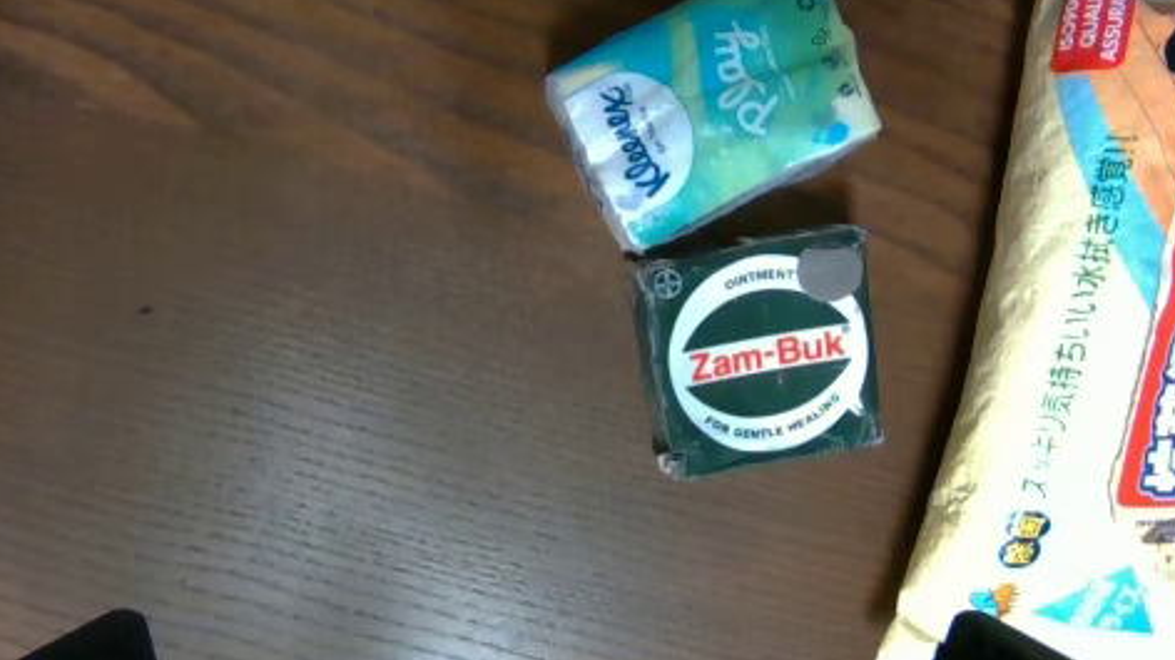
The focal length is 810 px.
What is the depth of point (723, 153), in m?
0.206
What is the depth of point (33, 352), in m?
0.242
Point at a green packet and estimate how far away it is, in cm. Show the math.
Pixel: (713, 103)
Endpoints: (581, 166), (852, 39)
Span in pixels = sqrt((852 - 581)^2 + (166 - 39)^2) = 299 px
Actual span: about 7.6 cm
Depth = focal length * actual span / span in pixels = 810 * 7.6 / 299 = 20.6 cm
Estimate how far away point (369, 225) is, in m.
0.238
